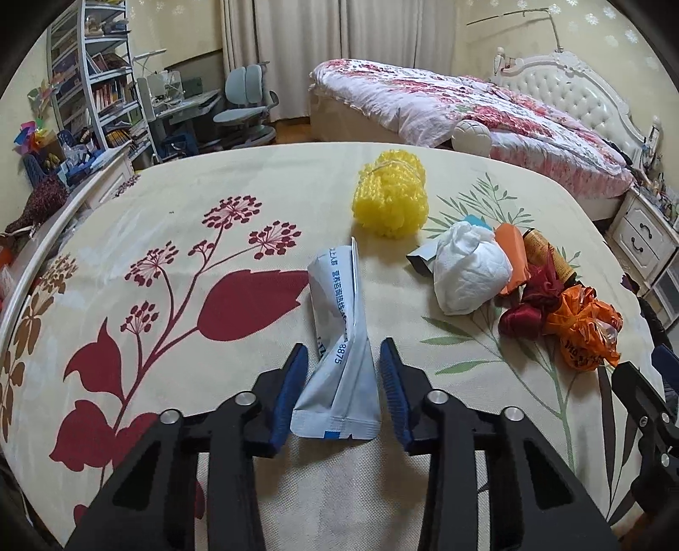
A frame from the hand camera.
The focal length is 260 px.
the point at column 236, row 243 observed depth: 7.4 inches.
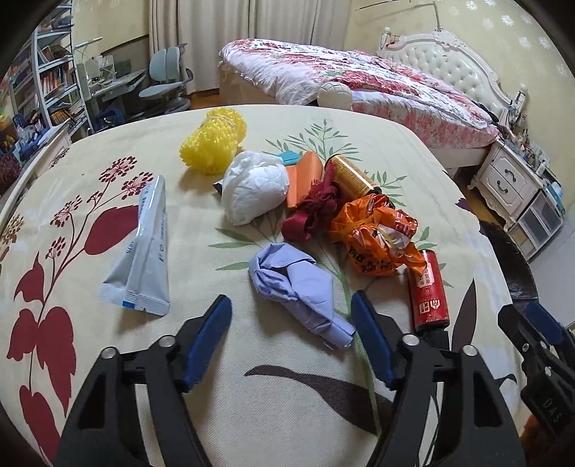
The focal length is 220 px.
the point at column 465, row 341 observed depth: 4.4 inches.
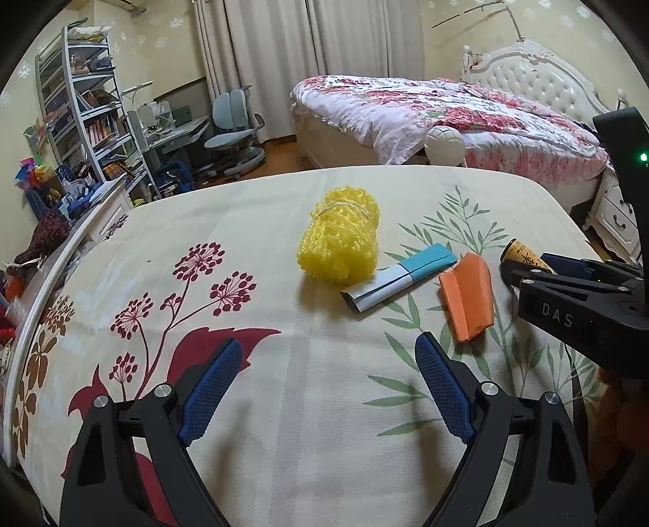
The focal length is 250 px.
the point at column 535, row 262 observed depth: 5.3 inches.
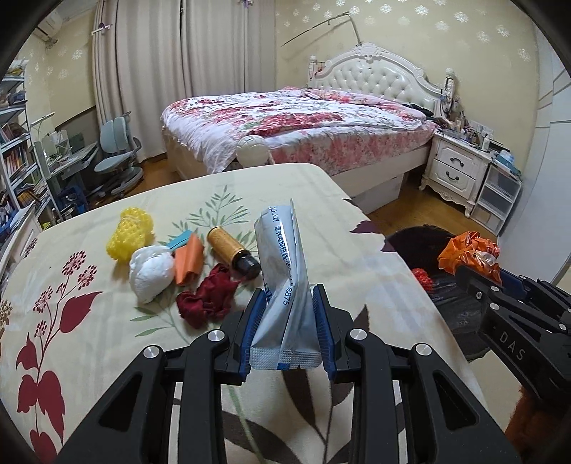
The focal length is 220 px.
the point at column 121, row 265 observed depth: 8.5 inches.
